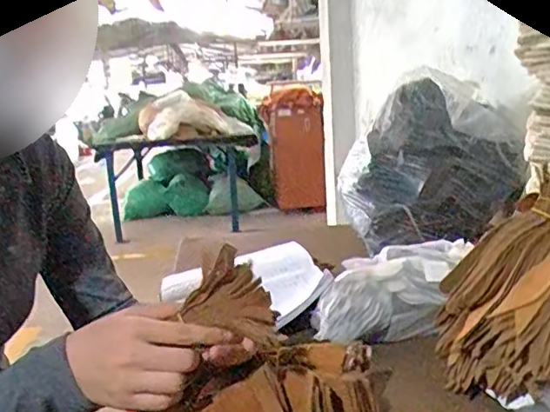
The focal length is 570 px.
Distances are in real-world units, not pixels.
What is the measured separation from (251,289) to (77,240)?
0.302m

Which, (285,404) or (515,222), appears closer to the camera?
(285,404)

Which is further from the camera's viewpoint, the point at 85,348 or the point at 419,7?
the point at 419,7

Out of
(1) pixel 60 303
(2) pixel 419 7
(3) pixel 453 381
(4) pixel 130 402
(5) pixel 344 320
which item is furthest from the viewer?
(2) pixel 419 7

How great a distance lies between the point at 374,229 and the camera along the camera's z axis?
1076 millimetres

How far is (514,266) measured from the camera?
1.942 ft

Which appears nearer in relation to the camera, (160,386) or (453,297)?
(160,386)

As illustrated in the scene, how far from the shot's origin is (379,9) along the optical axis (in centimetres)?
235.7

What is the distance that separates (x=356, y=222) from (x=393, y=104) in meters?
0.275

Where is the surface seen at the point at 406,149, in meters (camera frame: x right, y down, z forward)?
(0.261, -0.113, 1.127)

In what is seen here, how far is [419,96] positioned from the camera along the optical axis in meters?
1.171

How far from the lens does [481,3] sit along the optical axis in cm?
137.3

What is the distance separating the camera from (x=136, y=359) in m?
0.472

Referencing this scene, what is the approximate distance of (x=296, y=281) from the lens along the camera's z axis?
0.905 m

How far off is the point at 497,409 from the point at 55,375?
42.8 centimetres

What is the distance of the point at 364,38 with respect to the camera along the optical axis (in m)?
2.598

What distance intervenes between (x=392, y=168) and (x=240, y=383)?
707mm

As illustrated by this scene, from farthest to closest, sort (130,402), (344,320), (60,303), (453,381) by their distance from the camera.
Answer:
(60,303)
(344,320)
(453,381)
(130,402)

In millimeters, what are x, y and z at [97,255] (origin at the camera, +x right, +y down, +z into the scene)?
(-247, 70, 794)

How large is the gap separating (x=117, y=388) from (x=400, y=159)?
798 millimetres

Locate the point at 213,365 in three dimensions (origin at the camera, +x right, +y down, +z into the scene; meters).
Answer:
(-0.053, 0.137, 0.489)

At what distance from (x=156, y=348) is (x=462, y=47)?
127.8 centimetres

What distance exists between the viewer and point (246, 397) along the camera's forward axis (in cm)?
51.0
